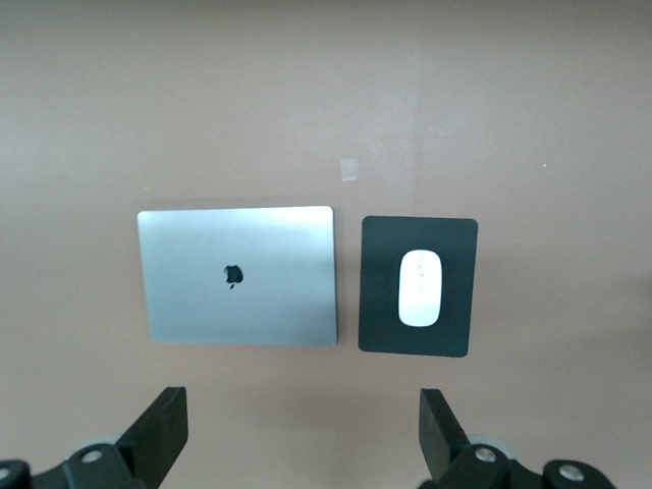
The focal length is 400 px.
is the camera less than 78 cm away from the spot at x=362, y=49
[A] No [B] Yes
B
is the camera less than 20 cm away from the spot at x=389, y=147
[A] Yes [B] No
B
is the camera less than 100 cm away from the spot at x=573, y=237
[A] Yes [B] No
A
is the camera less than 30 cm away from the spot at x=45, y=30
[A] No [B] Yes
A
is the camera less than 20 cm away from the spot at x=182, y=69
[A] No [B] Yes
A
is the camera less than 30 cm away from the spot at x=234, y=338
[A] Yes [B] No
B
